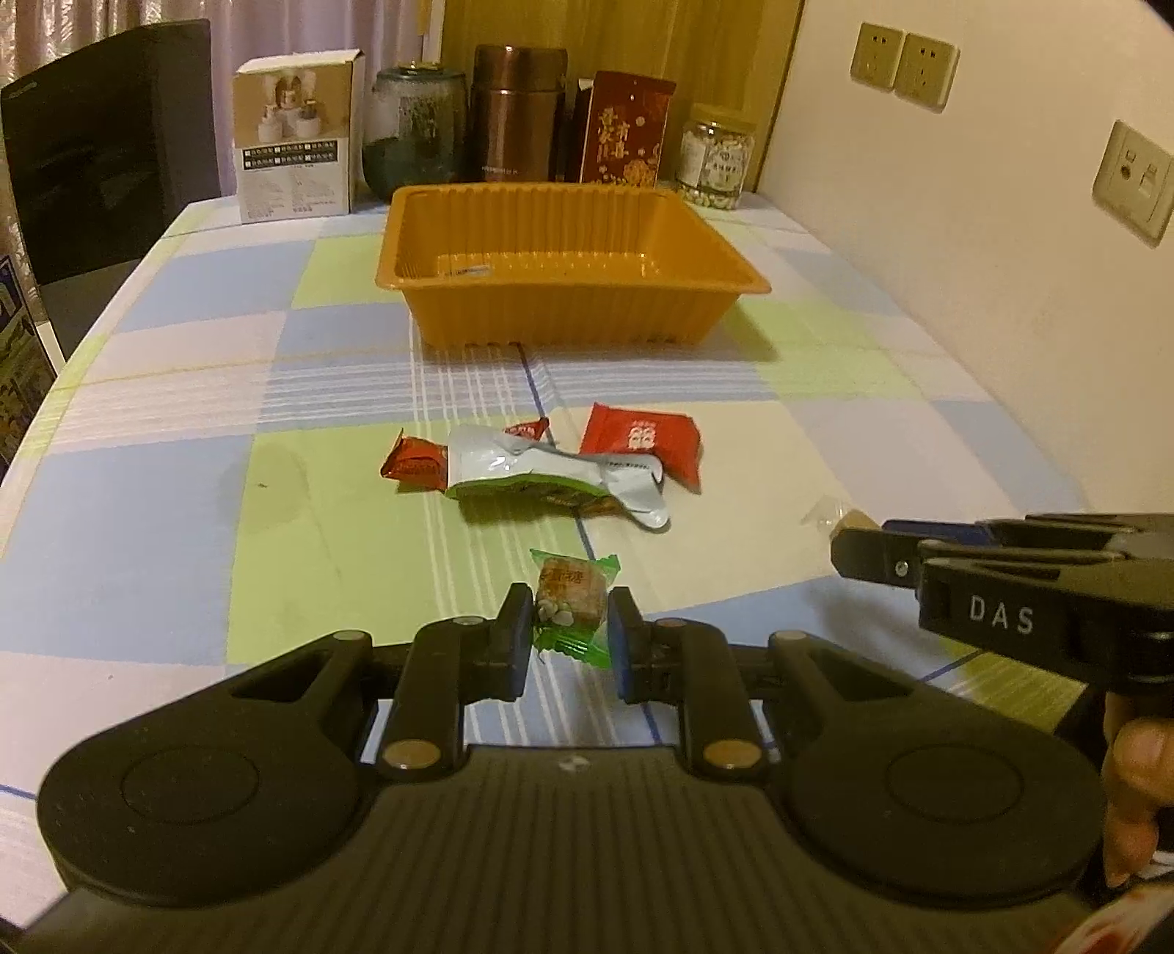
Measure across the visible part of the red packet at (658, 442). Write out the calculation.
True span ≈ 6.9 cm
Endpoints: (588, 418), (701, 457)
Span in the image = sqrt((701 - 588)^2 + (457 - 418)^2) = 120 px
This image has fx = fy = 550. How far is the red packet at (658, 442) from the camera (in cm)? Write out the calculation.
Distance from the camera = focal length * true span / span in the image = 550 * 6.9 / 120 = 31.6 cm
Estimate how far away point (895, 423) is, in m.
0.383
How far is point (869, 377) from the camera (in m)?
0.424
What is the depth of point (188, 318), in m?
0.361
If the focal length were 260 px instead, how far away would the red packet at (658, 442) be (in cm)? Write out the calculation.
Distance from the camera = focal length * true span / span in the image = 260 * 6.9 / 120 = 14.9 cm
